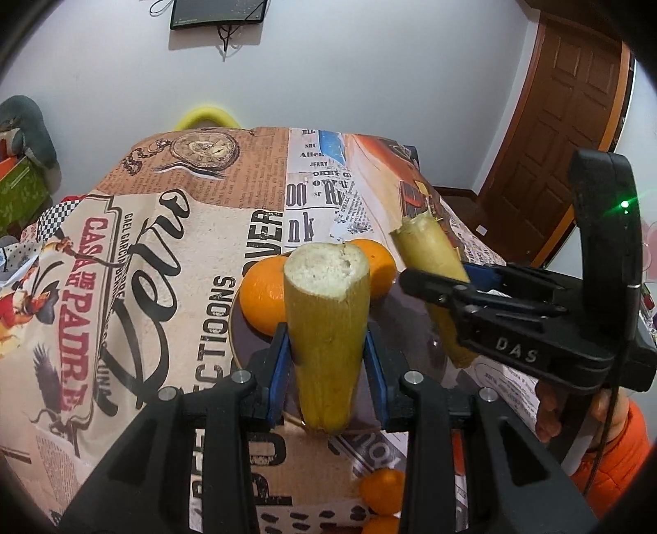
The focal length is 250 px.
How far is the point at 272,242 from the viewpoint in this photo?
0.290 meters

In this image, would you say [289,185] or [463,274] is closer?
[463,274]

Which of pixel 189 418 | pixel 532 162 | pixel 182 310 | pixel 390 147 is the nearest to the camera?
pixel 189 418

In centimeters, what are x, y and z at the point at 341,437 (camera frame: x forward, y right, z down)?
(15.6, 0.9, 12.9)

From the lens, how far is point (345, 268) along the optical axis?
0.300ft

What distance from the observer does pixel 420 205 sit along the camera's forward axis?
0.409m

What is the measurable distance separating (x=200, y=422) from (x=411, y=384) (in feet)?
0.229

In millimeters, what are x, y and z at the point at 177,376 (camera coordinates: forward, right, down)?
(158, -119, 88)

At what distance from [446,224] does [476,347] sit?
0.358 metres

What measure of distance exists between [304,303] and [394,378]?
0.040 m

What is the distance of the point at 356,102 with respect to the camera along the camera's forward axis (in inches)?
44.11

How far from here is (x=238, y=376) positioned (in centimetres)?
7.7

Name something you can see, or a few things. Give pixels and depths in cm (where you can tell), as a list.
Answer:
- wooden door [567,123]
- dark round plate [246,341]: 18.2 cm
- printed newspaper-style cloth [164,247]: 23.5 cm

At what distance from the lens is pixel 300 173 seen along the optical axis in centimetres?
40.4

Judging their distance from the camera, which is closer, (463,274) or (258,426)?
(258,426)

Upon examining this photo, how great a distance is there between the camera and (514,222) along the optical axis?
161.5cm

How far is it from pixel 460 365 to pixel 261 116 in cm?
124.1

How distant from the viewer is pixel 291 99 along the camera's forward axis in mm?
1014
